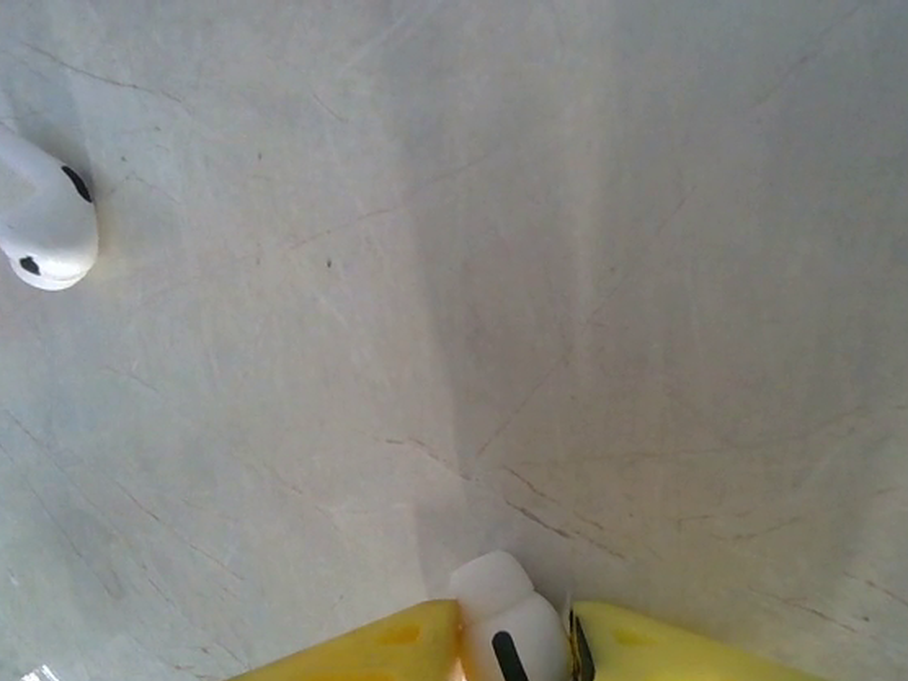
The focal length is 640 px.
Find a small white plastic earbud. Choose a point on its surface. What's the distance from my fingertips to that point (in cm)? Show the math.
Where the fingertips would meet: at (517, 636), depth ≈ 9.3 cm
Small white plastic earbud: at (48, 235), depth ≈ 10.9 cm
Forward = object depth - fingertip depth = 10.9 - 9.3 = 1.6 cm
Right of the fingertips ≈ -8.0 cm
Down from the fingertips ≈ -6.2 cm
Distance = √(forward² + right² + down²) = √(1.6² + (-8.0)² + (-6.2)²) = 10.2 cm
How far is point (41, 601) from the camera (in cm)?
20.0
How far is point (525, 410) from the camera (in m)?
0.09
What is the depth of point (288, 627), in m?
0.13
